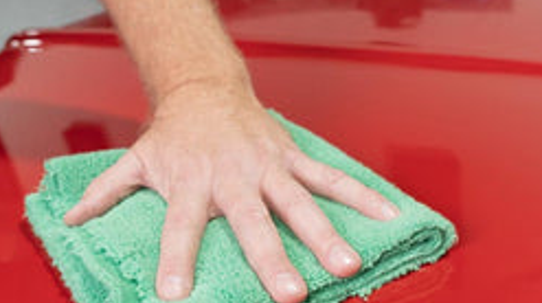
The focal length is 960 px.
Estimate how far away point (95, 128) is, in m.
0.750
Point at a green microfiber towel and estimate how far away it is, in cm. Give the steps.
Position in the image: (220, 266)
Edges: (62, 275), (453, 240)
Size in pixels = √((453 − 62)² + (275 − 240)²) = 393 px
Physical size ≈ 22.0 cm
Depth = focal length × physical size / size in pixels = 960 × 22.0 / 393 = 53.7 cm
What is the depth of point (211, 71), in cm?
67.0
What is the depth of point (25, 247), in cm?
60.2
